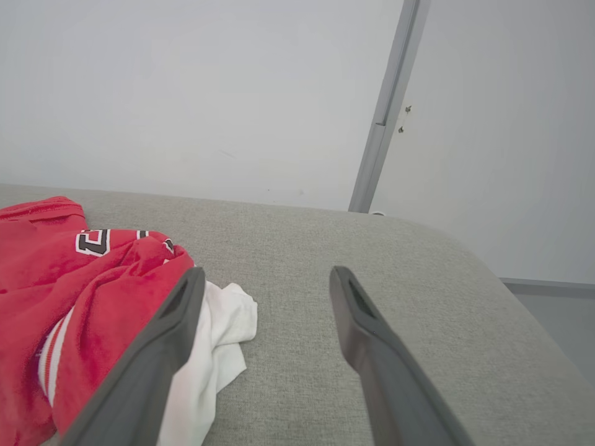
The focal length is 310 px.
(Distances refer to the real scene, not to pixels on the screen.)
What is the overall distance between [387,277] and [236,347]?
7.04 inches

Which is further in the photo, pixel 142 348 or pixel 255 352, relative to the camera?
pixel 255 352

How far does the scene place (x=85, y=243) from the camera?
20.6cm

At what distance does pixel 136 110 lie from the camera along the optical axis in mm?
491

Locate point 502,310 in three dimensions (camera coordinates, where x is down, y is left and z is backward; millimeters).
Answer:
(85, -198, -319)

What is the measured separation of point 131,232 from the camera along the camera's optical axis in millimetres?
224

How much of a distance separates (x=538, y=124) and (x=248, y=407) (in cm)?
74.8

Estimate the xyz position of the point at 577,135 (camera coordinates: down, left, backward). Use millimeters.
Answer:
(-180, -572, -671)

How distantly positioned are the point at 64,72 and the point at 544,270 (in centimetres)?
117.1

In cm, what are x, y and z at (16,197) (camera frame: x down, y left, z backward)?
(-3.4, 37.6, -35.4)

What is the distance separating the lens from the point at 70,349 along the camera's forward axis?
0.456ft

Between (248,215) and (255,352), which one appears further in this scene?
(248,215)

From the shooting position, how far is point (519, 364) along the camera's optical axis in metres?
0.260

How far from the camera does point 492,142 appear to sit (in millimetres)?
646

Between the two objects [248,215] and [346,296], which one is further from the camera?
[248,215]

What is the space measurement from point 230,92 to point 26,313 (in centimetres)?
45.3

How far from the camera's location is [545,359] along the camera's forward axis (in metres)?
0.273

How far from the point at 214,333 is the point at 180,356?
117mm

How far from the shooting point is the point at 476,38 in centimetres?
54.1

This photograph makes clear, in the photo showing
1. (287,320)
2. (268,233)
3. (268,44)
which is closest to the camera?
(287,320)

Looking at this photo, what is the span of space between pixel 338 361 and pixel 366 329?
0.529 feet

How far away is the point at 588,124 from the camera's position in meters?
0.664

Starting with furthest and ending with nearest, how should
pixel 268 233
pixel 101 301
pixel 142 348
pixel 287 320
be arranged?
pixel 268 233
pixel 287 320
pixel 101 301
pixel 142 348
